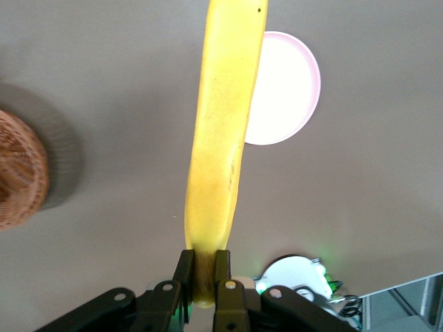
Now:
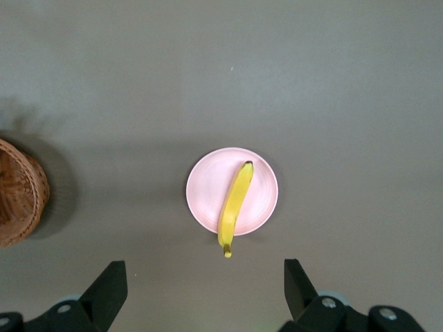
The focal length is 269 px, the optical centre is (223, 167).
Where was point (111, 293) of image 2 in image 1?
on the gripper
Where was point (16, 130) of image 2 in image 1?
out of view
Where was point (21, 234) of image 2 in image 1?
[32, 206]
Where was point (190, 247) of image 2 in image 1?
hidden
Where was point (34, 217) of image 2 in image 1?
[41, 181]
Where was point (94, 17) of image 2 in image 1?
out of view
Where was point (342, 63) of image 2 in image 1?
out of view
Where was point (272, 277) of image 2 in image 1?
[321, 180]
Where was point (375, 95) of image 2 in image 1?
out of view
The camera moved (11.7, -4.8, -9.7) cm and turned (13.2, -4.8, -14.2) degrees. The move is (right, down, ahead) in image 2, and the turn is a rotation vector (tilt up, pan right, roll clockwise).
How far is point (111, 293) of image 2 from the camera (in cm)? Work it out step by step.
In image 1: it moves with the camera, so can't triangulate
Estimated depth ≈ 12.9 cm
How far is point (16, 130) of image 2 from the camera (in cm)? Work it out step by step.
In image 1: out of view, so can't triangulate
Estimated depth ≈ 58.1 cm
